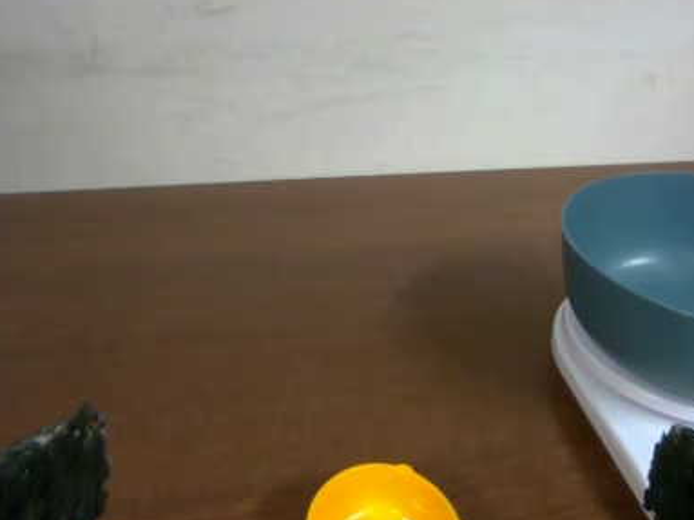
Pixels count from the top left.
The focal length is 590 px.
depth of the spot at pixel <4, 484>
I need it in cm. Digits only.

7.4

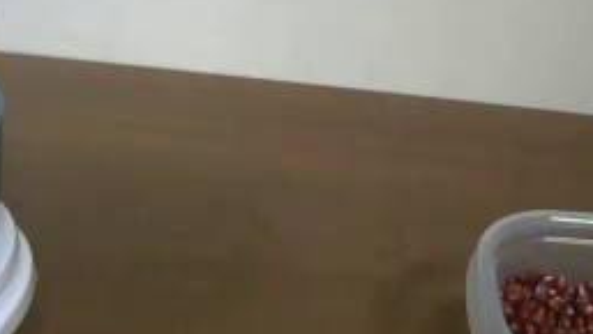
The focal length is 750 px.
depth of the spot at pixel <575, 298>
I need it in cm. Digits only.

31.9

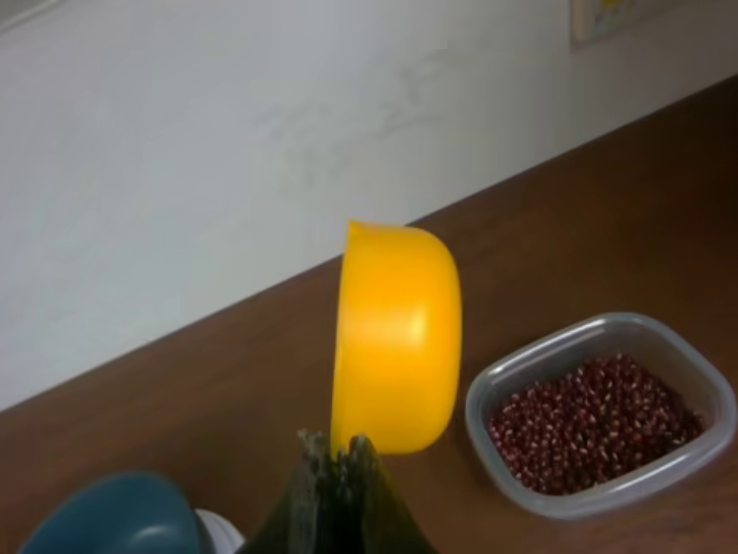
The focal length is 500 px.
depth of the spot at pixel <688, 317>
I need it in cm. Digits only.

44.9

